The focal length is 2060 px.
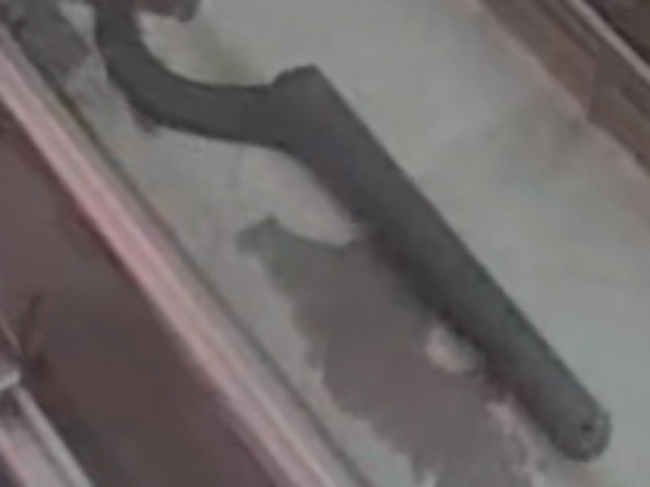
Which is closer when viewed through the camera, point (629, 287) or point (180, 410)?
point (629, 287)

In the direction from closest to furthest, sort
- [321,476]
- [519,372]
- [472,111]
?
[321,476], [519,372], [472,111]

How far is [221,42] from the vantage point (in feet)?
3.196

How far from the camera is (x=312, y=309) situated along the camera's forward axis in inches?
34.90

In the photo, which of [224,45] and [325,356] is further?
[224,45]

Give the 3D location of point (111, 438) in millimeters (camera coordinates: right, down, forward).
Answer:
(-103, 94, 998)

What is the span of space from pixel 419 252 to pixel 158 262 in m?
0.124

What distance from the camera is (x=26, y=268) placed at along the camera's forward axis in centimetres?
101.9

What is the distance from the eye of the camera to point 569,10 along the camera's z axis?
0.973 m

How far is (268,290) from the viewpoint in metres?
0.887

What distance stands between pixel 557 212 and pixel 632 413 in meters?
0.102

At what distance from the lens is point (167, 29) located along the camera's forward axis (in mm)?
976

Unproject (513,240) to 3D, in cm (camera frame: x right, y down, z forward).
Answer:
(8.3, -0.1, 91.1)

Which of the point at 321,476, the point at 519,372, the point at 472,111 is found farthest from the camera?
the point at 472,111

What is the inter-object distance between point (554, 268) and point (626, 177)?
0.198 feet

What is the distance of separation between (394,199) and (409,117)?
4.7 centimetres

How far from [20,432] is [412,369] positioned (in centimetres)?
16.6

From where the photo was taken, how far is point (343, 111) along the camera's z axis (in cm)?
95.1

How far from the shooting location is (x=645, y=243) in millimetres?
907

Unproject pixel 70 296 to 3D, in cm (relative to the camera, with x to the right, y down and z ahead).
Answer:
(-12.5, 2.6, 101.5)

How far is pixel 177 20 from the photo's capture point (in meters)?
0.980

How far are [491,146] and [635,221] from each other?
76 mm
